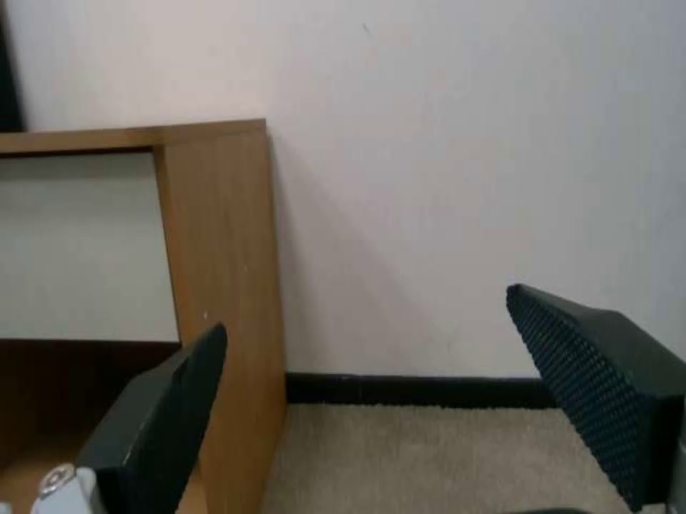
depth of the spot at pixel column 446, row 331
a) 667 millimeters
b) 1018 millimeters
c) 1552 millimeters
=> a
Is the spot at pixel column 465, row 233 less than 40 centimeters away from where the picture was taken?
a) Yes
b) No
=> b
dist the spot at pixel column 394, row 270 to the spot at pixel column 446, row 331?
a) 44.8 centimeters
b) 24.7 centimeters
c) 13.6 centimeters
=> c
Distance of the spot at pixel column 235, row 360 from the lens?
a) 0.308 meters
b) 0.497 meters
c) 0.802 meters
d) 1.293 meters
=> b
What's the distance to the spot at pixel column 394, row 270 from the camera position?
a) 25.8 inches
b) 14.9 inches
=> a
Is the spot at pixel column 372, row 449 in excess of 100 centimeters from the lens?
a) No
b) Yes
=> a
